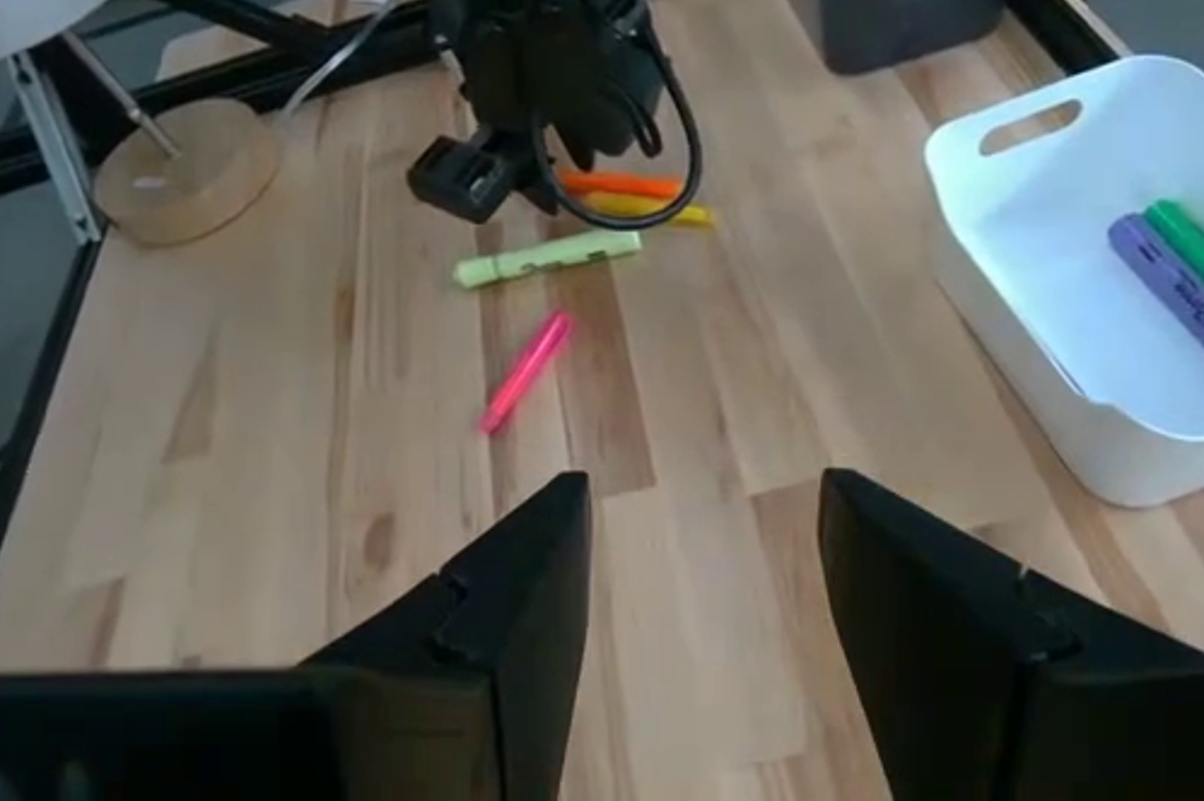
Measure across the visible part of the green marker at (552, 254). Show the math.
True size ≈ 12.3 cm
Edge pixels: (454, 276), (640, 236)
Apparent size = √((640 − 454)² + (276 − 236)²) = 190 px
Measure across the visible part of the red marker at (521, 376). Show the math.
True size ≈ 8.5 cm
Edge pixels: (483, 430), (566, 315)
Apparent size = √((566 − 483)² + (430 − 315)²) = 142 px
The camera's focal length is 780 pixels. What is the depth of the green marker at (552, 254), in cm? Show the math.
Depth = focal length × true size / apparent size = 780 × 12.3 / 190 = 50.5 cm
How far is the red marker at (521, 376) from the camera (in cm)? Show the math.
Depth = focal length × true size / apparent size = 780 × 8.5 / 142 = 46.7 cm
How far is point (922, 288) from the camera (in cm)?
43.7
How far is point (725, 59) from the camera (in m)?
0.59
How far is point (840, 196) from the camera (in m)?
0.49
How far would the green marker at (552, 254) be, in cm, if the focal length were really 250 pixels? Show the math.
Depth = focal length × true size / apparent size = 250 × 12.3 / 190 = 16.2 cm
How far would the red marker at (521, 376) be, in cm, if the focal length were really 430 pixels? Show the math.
Depth = focal length × true size / apparent size = 430 × 8.5 / 142 = 25.7 cm
